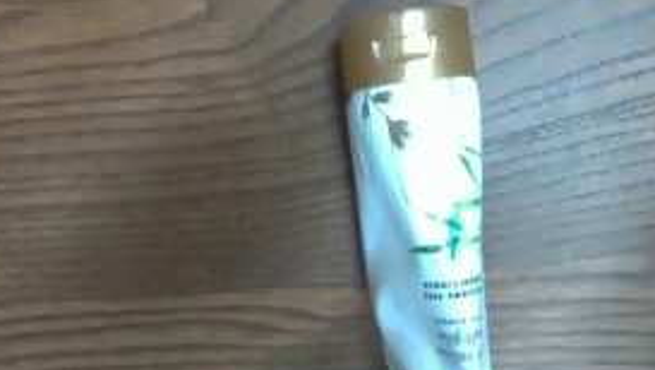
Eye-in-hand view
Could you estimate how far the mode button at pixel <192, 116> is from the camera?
No mode button in view, so I can't say.
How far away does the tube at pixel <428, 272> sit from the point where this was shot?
I'd say 0.263 m.
